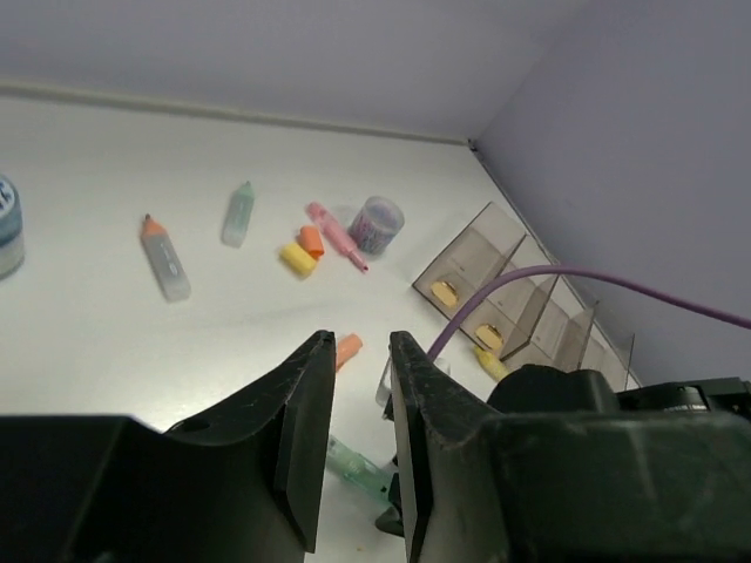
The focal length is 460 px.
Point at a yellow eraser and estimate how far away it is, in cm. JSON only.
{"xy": [293, 252], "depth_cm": 53.0}
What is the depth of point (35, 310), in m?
0.375
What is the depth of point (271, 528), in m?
0.072
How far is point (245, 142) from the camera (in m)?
0.625
